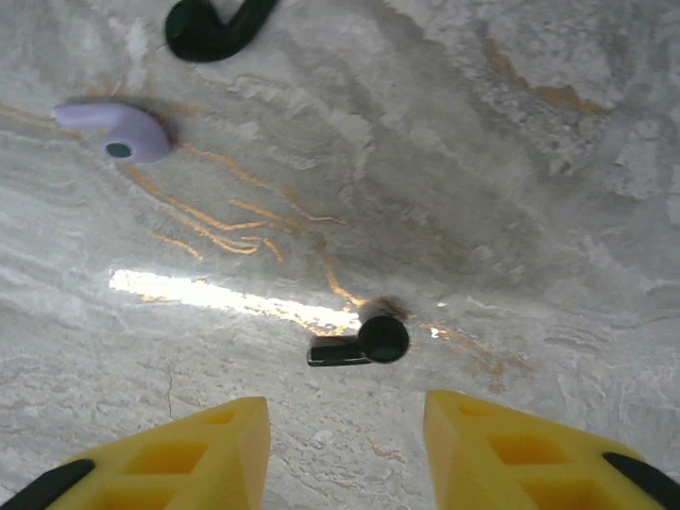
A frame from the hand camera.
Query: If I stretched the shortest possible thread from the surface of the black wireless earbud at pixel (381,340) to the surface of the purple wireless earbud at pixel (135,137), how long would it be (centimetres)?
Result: 6.8 centimeters
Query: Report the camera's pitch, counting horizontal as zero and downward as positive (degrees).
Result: 71 deg
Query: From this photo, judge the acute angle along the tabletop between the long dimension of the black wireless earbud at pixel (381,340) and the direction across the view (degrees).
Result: 29 deg
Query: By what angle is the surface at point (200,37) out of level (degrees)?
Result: 51 deg
